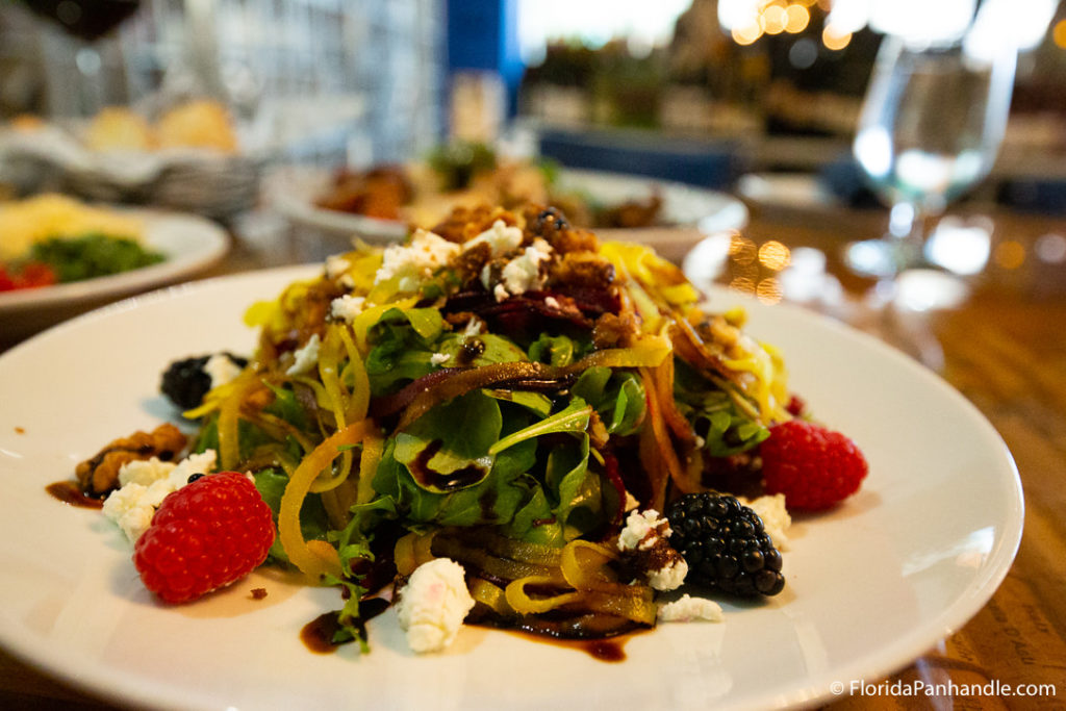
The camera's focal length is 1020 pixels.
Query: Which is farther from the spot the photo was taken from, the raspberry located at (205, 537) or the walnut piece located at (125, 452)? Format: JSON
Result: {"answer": "walnut piece"}
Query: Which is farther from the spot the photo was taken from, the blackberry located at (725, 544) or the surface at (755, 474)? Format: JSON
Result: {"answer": "surface at (755, 474)"}
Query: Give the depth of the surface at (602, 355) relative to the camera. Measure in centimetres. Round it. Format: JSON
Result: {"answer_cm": 23}
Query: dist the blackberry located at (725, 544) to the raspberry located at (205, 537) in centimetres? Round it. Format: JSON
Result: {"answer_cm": 10}
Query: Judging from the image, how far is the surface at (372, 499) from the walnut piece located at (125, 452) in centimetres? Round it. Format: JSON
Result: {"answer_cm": 6}
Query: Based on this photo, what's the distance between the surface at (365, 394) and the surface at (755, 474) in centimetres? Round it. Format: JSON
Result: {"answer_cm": 9}
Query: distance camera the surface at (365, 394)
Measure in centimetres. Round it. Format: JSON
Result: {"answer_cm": 23}
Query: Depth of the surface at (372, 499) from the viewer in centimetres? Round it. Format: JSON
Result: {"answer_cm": 22}
